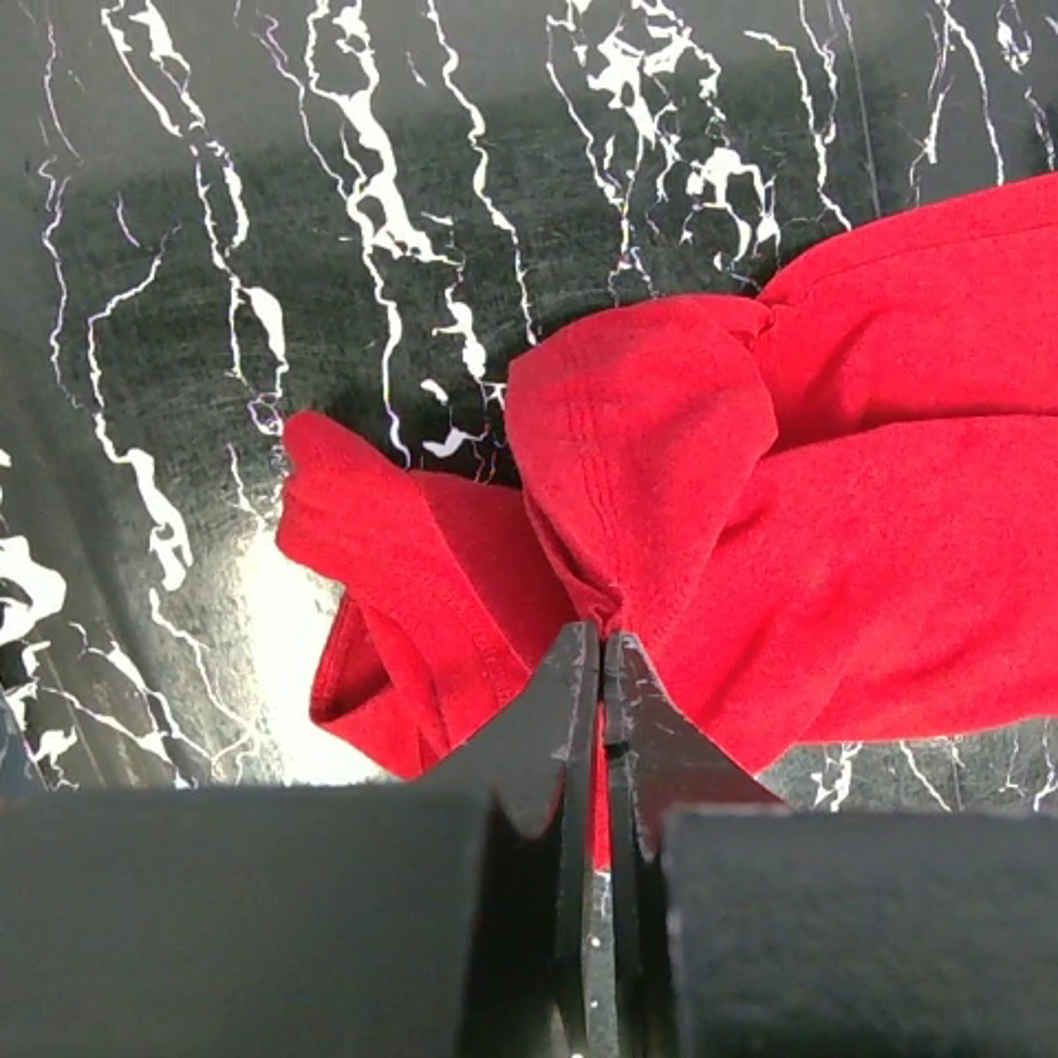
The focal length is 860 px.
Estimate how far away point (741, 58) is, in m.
0.332
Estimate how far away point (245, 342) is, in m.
0.311
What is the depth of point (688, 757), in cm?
8.8
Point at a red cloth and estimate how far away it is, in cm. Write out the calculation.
Position in the image: (981, 474)
Endpoints: (787, 267), (877, 736)
Size in pixels = √((877 - 787)² + (736 - 267)²) = 478 px
Physical size ≈ 19.7 cm
Depth = focal length · physical size / size in pixels = 860 · 19.7 / 478 = 35.4 cm
